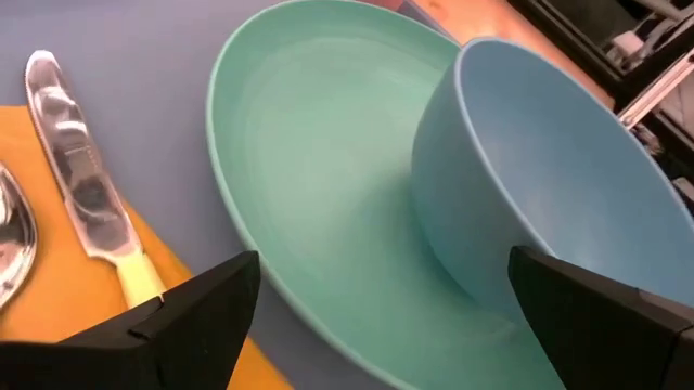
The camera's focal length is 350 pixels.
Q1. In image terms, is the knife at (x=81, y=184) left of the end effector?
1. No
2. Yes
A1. 2.

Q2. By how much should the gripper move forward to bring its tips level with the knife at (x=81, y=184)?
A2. 0.020 m.

